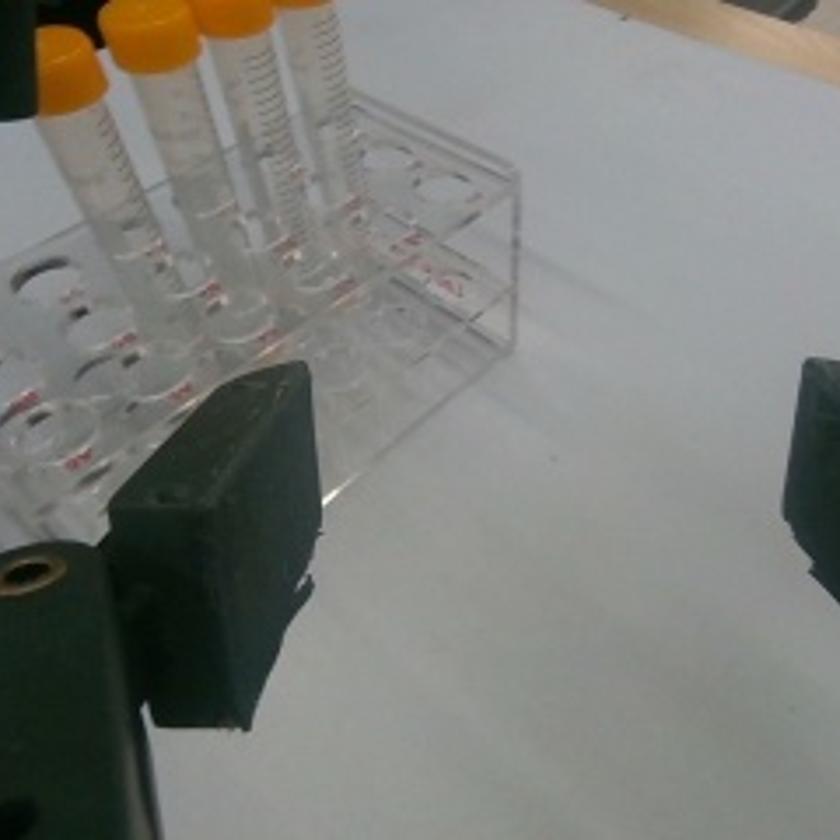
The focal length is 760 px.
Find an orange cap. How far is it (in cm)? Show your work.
Pixel: (159, 54)
Endpoints: (106, 36), (197, 36)
Span in pixels = 197 - 106 = 91 px
True span ≈ 2.0 cm
Distance from the camera = focal length × true span / span in pixels = 760 × 2.0 / 91 = 16.7 cm
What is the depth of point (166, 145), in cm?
19.5
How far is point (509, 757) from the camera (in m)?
0.19
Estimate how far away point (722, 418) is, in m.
0.25
